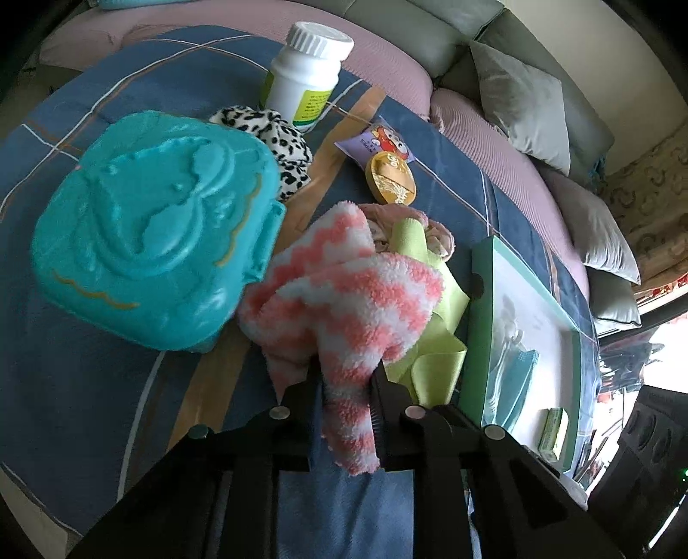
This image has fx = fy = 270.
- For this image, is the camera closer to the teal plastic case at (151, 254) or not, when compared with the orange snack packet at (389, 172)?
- yes
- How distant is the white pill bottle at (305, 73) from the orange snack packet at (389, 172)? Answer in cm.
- 10.4 centimetres
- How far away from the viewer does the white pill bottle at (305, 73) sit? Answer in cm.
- 14.3 centimetres
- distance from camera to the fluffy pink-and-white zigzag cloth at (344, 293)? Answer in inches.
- 3.8 inches
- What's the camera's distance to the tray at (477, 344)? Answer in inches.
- 7.5 inches
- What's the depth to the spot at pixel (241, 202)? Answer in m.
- 0.069 metres
